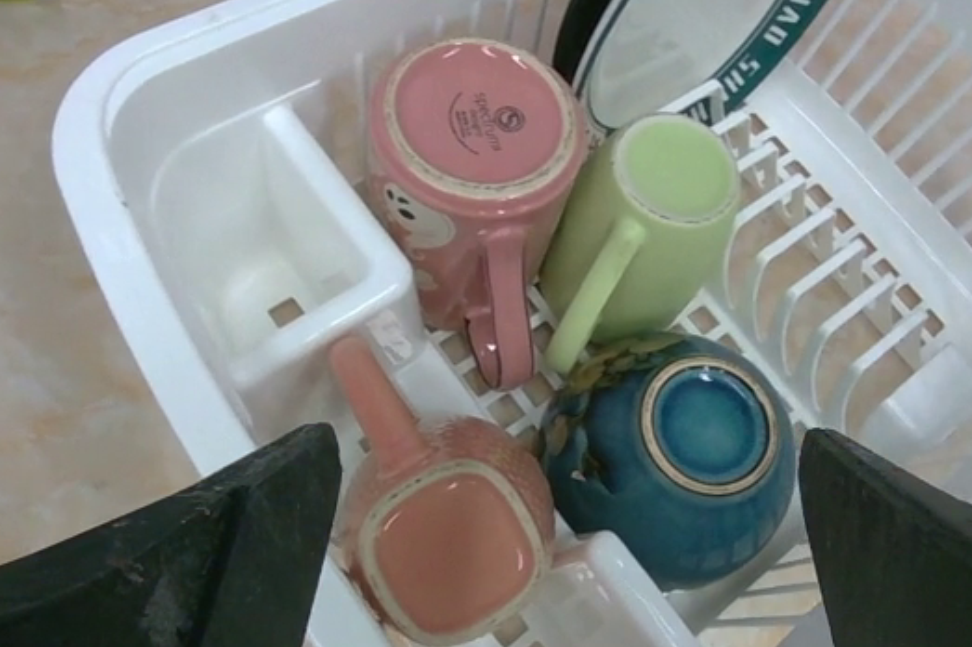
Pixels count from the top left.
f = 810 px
From the camera's perspective, does the hand sit right or left of the green mug? Left
Hey, can you tell whether the blue bowl at (668, 462) is left or right of the gripper in this picture? Right
The dotted pink cup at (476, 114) is the target. Which way does the green mug have to move in the image to reach it, right or left? Left
In the displayed image, does the green mug lie down or up relative to the dotted pink cup? Down
The blue bowl at (668, 462) stays where it is. Does the dotted pink cup need to move up or down in the image to get there? Down
